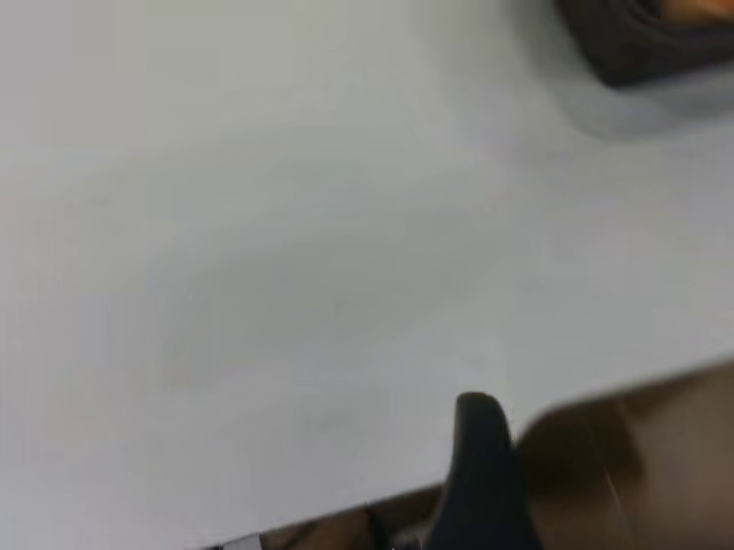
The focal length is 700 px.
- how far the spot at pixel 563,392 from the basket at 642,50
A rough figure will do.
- 23 cm
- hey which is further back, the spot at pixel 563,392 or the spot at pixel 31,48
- the spot at pixel 31,48
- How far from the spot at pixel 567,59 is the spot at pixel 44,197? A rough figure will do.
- 37 cm
